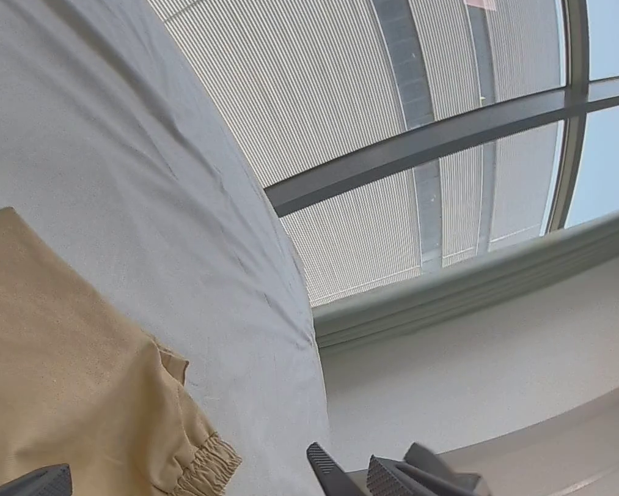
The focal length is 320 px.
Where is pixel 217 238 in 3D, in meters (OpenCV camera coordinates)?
(-0.156, -0.018, 0.532)

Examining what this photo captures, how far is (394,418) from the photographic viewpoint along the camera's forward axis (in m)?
1.67

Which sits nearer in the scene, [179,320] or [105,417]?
[105,417]

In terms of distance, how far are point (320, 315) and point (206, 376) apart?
4.833ft

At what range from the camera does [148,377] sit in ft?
0.59

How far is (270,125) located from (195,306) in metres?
1.06

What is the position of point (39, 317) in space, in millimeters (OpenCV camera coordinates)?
(-138, 32, 122)

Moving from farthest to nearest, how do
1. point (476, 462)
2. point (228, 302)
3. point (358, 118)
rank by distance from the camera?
point (476, 462)
point (358, 118)
point (228, 302)

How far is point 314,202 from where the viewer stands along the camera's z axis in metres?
1.42

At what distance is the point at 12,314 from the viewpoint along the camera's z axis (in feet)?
0.35

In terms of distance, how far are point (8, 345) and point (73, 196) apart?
6.37 inches

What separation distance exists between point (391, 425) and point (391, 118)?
1544mm

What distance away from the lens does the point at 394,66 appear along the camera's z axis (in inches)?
48.22

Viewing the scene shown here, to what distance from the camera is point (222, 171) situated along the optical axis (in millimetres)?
734

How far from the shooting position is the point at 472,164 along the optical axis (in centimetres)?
151.6

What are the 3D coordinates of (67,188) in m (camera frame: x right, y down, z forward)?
(-0.197, -0.060, 0.217)

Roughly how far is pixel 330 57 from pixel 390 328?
1.46 meters

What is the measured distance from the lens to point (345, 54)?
1.15 m

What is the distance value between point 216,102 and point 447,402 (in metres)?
1.87

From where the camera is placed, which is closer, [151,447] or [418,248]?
[151,447]

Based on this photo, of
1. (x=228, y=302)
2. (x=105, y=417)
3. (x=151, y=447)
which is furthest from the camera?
(x=228, y=302)

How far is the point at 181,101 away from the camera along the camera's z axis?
2.103ft

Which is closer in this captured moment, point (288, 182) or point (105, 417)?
point (105, 417)
